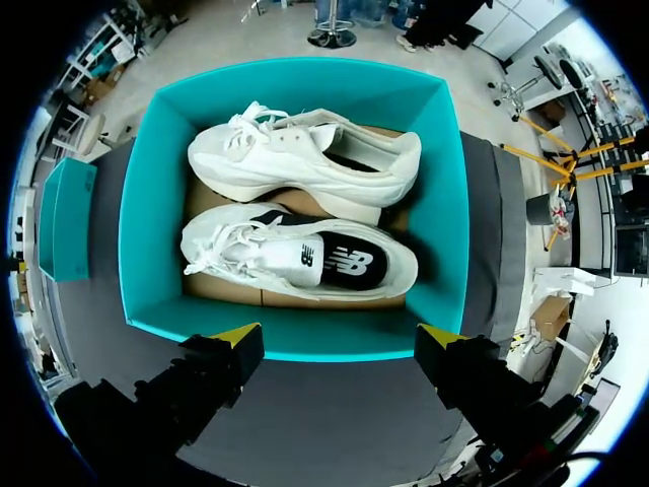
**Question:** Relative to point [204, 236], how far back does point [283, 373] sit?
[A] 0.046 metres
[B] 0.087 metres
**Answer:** [B] 0.087 metres

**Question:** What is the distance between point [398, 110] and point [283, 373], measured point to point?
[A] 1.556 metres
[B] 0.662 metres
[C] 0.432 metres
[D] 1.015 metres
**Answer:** [C] 0.432 metres

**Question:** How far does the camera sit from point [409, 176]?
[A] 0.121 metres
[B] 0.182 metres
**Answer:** [B] 0.182 metres

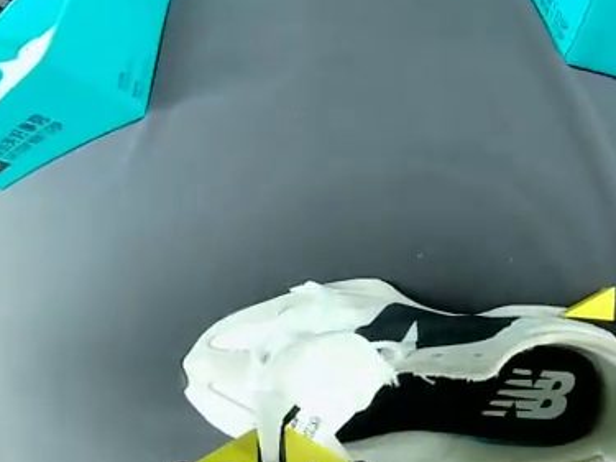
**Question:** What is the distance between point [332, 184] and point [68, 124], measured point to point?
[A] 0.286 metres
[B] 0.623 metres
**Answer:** [A] 0.286 metres

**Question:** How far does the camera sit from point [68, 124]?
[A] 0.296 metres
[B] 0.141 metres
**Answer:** [A] 0.296 metres

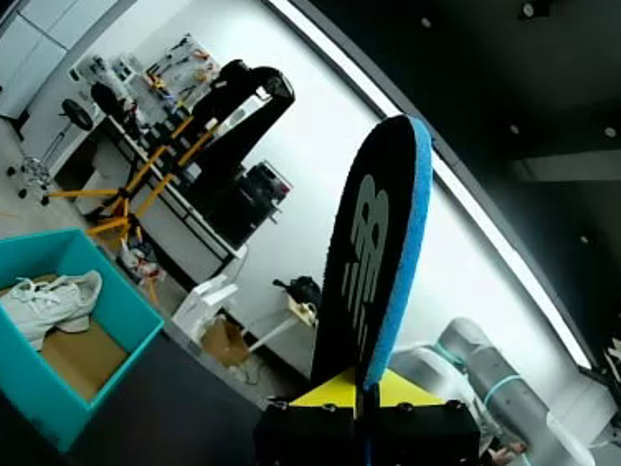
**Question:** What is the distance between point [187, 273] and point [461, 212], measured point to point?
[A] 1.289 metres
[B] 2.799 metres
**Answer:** [B] 2.799 metres

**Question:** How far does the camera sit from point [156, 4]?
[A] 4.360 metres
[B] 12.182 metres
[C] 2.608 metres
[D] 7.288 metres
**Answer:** [C] 2.608 metres

